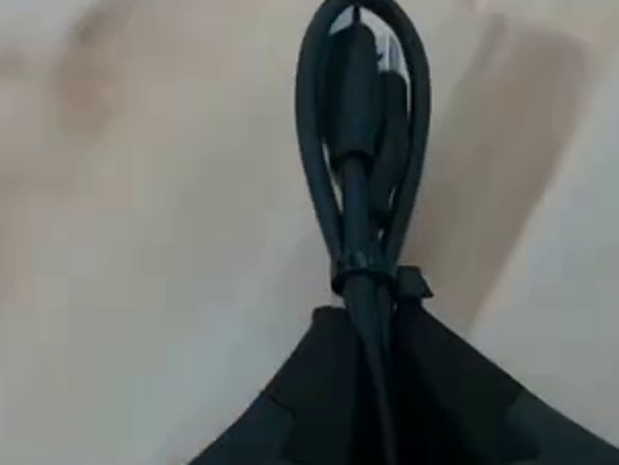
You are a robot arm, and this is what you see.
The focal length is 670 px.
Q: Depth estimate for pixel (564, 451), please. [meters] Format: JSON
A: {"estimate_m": 0.062}
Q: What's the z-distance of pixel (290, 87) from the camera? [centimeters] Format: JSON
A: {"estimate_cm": 16.4}
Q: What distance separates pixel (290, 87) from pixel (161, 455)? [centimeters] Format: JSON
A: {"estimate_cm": 8.9}
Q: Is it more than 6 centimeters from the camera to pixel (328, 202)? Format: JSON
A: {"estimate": true}
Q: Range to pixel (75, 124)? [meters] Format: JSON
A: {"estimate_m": 0.168}
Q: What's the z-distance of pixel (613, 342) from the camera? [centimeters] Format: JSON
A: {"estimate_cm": 12.9}
